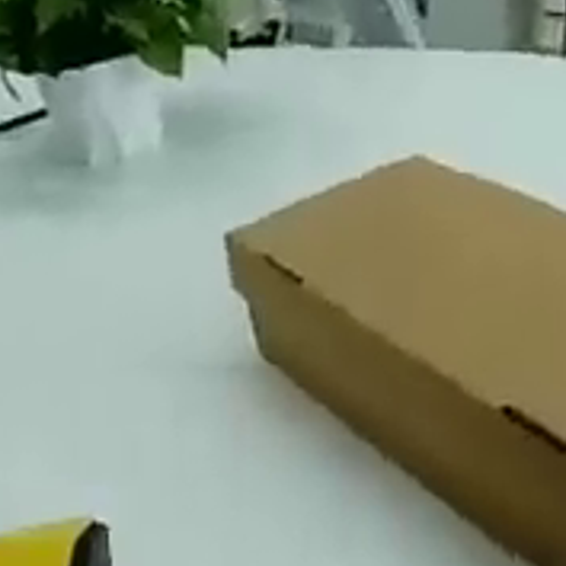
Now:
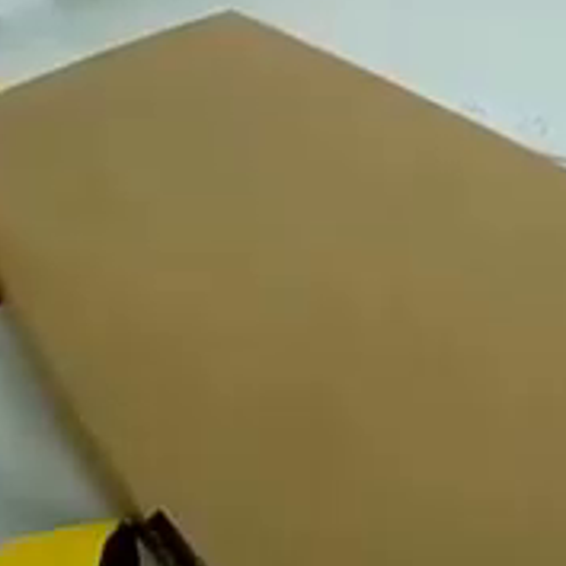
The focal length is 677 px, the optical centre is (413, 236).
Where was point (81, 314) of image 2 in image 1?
[432, 339]
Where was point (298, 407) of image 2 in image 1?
[565, 361]
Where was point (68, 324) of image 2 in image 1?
[428, 344]
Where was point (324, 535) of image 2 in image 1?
out of view
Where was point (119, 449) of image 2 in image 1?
[488, 389]
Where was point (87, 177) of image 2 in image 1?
[385, 272]
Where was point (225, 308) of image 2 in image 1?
[510, 326]
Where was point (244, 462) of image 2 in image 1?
[551, 384]
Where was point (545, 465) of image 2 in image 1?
out of view
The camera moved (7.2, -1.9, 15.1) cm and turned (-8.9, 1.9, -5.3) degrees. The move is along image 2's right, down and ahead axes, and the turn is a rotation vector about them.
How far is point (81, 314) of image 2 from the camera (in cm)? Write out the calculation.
Same point in image 1: (432, 339)
Lens distortion: too large to triangulate
Estimated depth ~ 13.9 cm
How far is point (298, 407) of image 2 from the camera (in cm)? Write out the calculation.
Same point in image 1: (565, 361)
Lens distortion: too large to triangulate
Estimated depth ~ 12.4 cm
